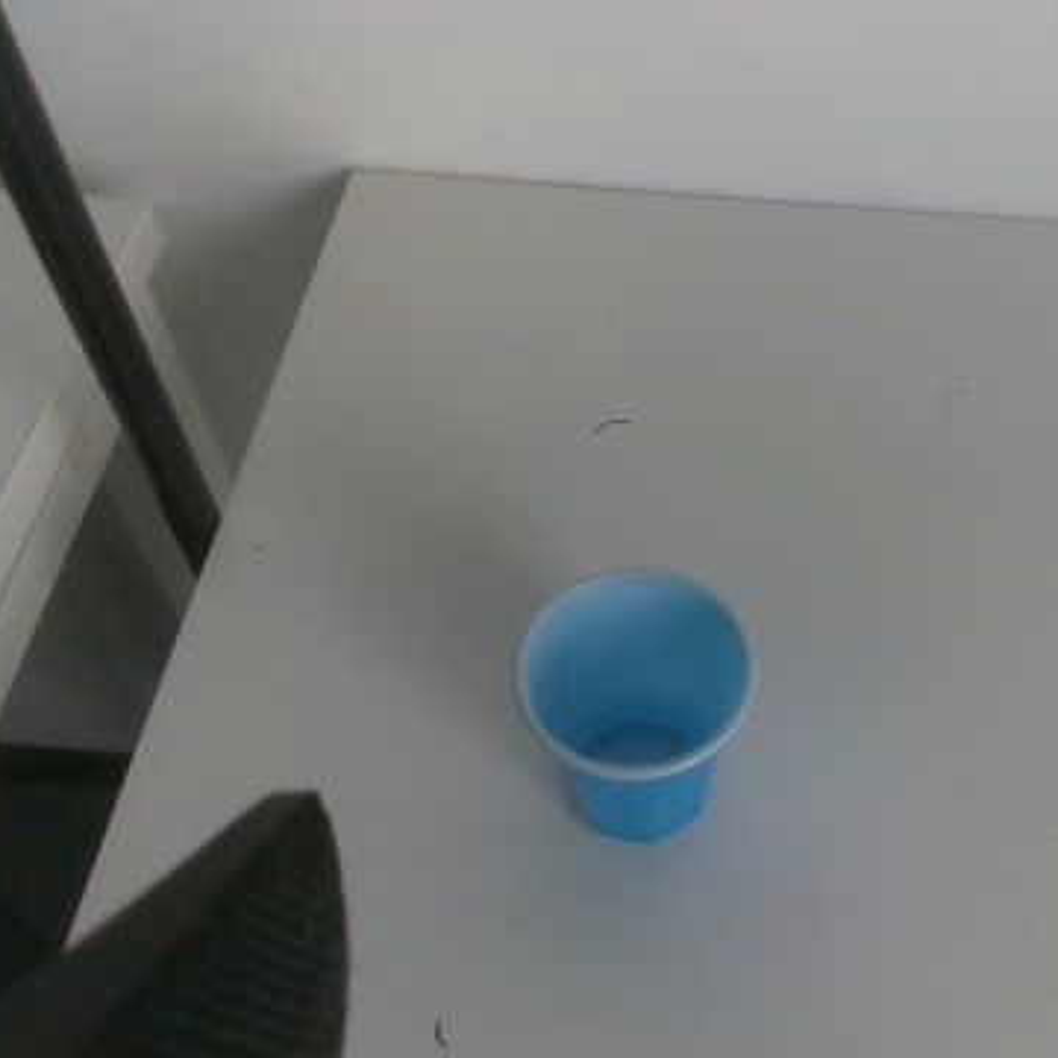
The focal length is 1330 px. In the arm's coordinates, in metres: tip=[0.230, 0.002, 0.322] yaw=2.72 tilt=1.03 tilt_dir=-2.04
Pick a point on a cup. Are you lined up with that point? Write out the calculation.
Cup: pixel (633, 706)
Where the gripper would land if it went straight down: below the picture
Offset right in the picture ≈ -0.010 m
Offset up in the picture ≈ 0.192 m
Picture right, in the arm's axes = (cos(yaw), sin(yaw)) = (cos(2.72), sin(2.72)) = (-0.912, 0.409)
Picture up, in the arm's axes = (-sin(yaw), cos(yaw)) = (-0.409, -0.912)
Move = offset right × picture right + offset up × picture up = -0.010 × (-0.912, 0.409) + 0.192 × (-0.409, -0.912) = (-0.069, -0.179) m
Goal = tip + move = (0.230, 0.002) + (-0.069, -0.179) = (0.161, -0.177) m
Distance to move = √((-0.069)² + (-0.179)²) = 0.192 m
Lined up (within 0.02 m)? 0.192 ≥ 0.02, so no
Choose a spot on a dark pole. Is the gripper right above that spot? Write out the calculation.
Dark pole: pixel (86, 295)
Where the gripper would land if it went straight down: below the picture
Offset right in the picture ≈ -0.187 m
Offset up in the picture ≈ 0.276 m
Picture right, in the arm's axes = (cos(yaw), sin(yaw)) = (cos(2.72), sin(2.72)) = (-0.912, 0.409)
Picture up, in the arm's axes = (-sin(yaw), cos(yaw)) = (-0.409, -0.912)
Move = offset right × picture right + offset up × picture up = -0.187 × (-0.912, 0.409) + 0.276 × (-0.409, -0.912) = (0.058, -0.328) m
Goal = tip + move = (0.230, 0.002) + (0.058, -0.328) = (0.288, -0.326) m
Distance to move = √(0.058² + (-0.328)²) = 0.333 m
Lined up (within 0.02 m)? 0.333 ≥ 0.02, so no
